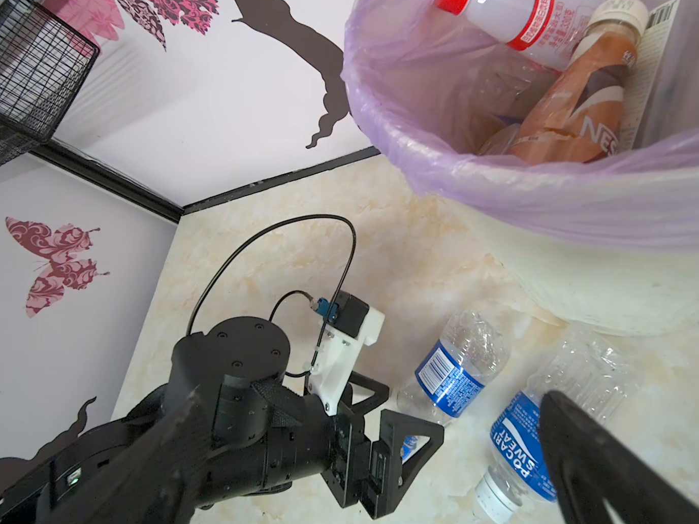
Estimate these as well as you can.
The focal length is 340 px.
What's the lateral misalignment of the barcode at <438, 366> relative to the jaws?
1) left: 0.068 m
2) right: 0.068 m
2
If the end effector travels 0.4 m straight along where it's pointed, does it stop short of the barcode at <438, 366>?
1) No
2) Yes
1
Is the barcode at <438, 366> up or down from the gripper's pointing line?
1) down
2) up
1
